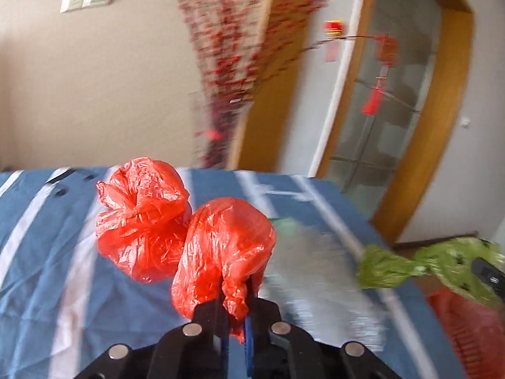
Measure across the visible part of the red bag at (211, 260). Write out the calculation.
True size ≈ 4.1 cm
Edges: (182, 250), (262, 277)
Apparent size = √((262 − 182)² + (277 − 250)²) = 84 px
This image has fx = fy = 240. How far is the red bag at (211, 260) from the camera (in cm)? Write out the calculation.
Depth = focal length × true size / apparent size = 240 × 4.1 / 84 = 11.7 cm
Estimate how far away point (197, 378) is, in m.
0.07
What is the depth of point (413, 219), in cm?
147.1
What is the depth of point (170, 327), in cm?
20.5
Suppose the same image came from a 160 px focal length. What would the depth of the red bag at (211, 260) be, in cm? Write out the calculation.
Depth = focal length × true size / apparent size = 160 × 4.1 / 84 = 7.8 cm
